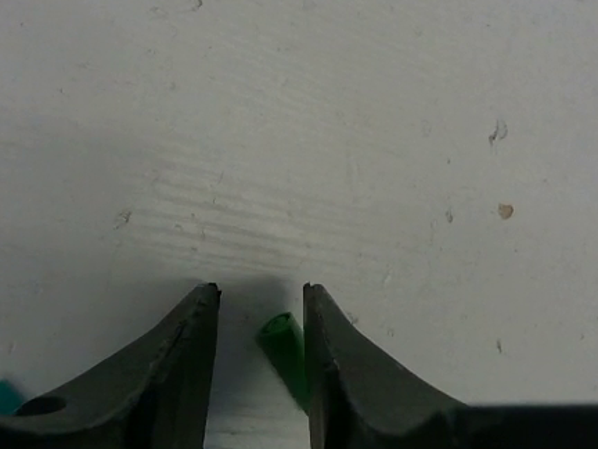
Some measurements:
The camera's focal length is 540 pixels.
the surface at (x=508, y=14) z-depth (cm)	19
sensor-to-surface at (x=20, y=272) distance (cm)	14
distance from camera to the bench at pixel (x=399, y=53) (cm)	17
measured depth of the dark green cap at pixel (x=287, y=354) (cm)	16
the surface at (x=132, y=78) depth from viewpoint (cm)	14
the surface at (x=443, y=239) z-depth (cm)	18
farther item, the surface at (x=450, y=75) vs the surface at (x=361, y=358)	surface at (x=450, y=75)
